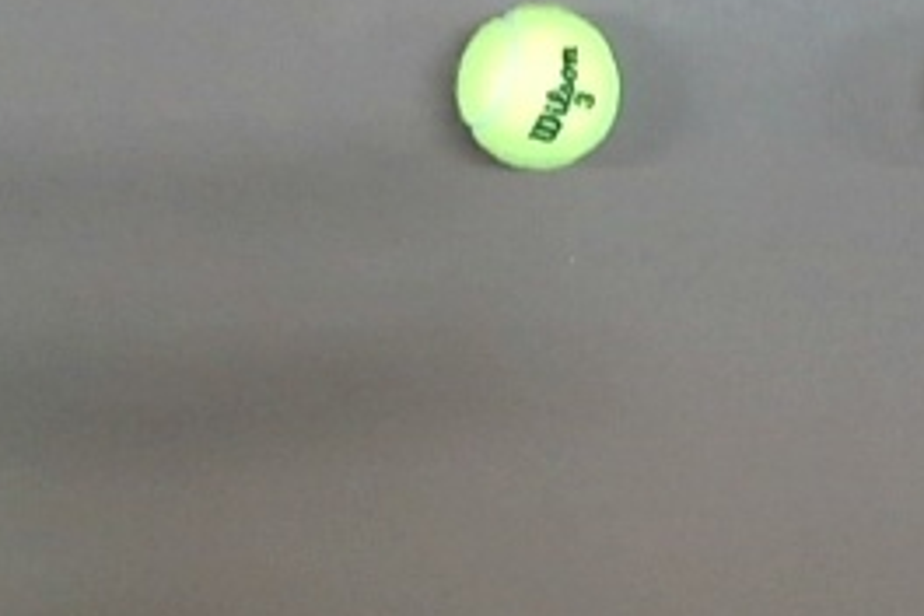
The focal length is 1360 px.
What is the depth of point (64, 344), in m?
0.61
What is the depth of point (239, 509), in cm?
62.5
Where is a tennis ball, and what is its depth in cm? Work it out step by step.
Position in the image: (537, 85)
Edge pixels: (537, 5), (537, 169)
Span in the image = 169 - 5 = 164 px
Physical span ≈ 6.6 cm
Depth = focal length * physical span / span in the image = 1360 * 6.6 / 164 = 54.7 cm
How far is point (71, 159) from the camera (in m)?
0.59
